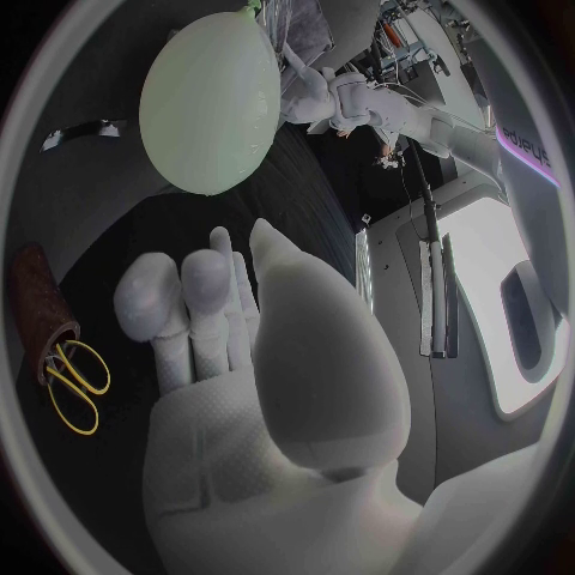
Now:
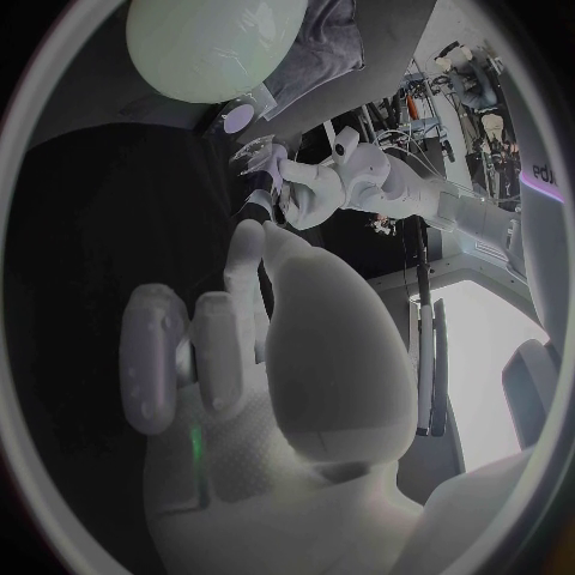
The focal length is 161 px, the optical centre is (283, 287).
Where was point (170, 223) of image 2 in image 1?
[199, 240]
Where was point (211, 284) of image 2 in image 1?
hidden
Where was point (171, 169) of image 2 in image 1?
[184, 194]
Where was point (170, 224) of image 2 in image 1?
[199, 241]
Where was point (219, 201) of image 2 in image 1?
[232, 200]
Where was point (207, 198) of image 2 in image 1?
[221, 202]
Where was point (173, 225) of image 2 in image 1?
[201, 241]
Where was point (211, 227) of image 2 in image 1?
[232, 226]
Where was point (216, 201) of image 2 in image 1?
[229, 202]
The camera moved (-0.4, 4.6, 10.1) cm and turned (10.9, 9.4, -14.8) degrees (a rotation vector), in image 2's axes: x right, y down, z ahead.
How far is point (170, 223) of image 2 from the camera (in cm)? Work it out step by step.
Same point in image 1: (199, 240)
Lens distortion: too large to triangulate
Estimated depth ≈ 52.2 cm
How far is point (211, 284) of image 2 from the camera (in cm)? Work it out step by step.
Same point in image 1: hidden, so can't triangulate
Estimated depth ≈ 69.5 cm
